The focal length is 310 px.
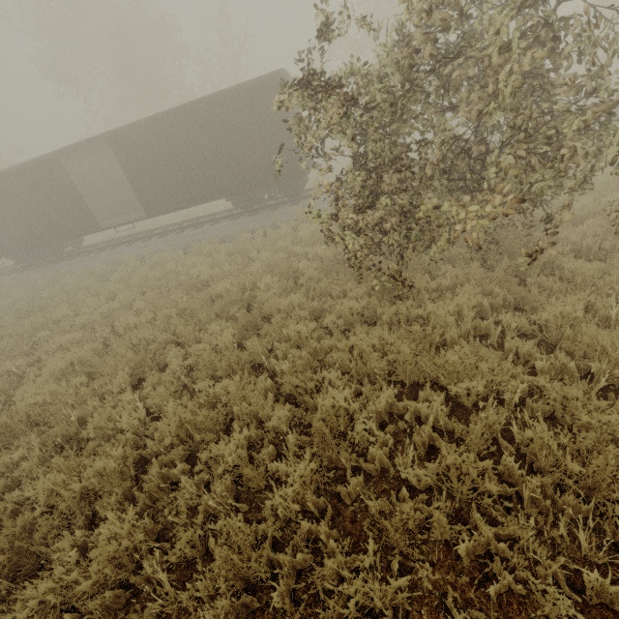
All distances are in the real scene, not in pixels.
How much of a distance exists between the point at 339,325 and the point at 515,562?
401 cm

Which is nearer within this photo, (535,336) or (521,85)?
(521,85)

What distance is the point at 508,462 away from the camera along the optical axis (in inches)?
123

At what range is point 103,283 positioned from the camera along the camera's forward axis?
1295cm

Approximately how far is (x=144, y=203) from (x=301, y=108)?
12513 millimetres

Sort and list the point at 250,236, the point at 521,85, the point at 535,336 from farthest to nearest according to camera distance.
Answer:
the point at 250,236 → the point at 535,336 → the point at 521,85

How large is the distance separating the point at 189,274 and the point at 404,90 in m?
8.92

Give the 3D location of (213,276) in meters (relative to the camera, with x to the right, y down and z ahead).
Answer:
(-3.01, -1.04, 9.69)

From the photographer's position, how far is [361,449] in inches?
153

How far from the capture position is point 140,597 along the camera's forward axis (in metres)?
3.21

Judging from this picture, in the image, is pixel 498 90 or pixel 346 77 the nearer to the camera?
pixel 498 90

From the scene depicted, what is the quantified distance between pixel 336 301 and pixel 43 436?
5.66 meters

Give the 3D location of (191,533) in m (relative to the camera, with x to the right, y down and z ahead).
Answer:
(-1.22, 2.32, 3.21)

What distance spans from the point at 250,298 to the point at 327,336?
3047 mm

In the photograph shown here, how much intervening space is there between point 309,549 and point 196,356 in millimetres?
4303

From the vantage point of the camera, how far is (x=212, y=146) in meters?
12.9

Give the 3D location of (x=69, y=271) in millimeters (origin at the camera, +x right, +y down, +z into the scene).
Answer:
(-12619, -2006, 16250)

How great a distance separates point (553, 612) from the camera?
92.5 inches

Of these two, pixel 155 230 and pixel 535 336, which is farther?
pixel 155 230

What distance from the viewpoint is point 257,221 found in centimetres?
1405

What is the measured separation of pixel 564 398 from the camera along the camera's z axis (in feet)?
12.2

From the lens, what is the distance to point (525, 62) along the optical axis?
3604 mm

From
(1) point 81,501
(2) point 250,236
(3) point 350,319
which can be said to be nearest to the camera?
(1) point 81,501
